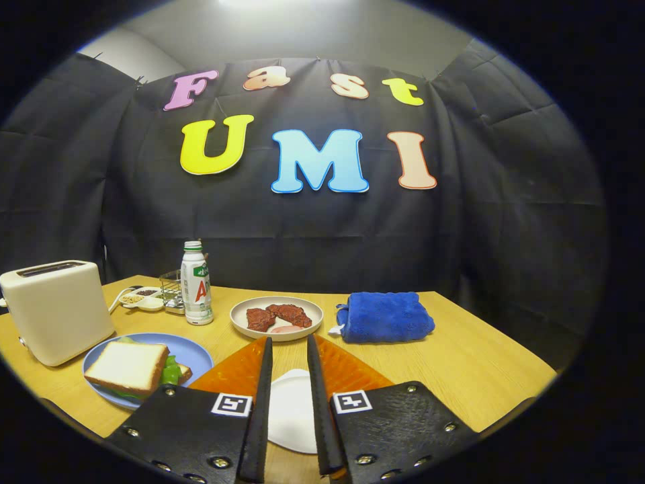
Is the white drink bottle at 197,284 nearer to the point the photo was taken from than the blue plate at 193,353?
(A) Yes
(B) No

B

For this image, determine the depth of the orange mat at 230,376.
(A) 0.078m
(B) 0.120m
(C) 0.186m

A

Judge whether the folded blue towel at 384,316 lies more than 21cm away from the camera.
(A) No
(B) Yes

B

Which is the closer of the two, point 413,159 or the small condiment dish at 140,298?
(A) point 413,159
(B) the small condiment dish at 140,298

B

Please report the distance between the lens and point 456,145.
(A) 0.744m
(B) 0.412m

A

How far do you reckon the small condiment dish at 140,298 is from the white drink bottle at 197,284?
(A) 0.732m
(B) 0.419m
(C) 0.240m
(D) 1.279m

C

